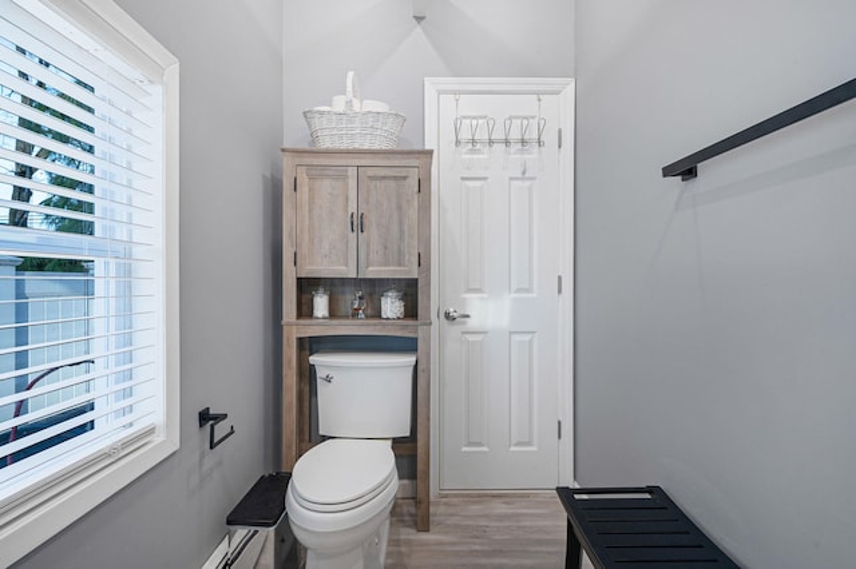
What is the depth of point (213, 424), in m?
1.448
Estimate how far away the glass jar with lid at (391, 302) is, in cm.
209.4
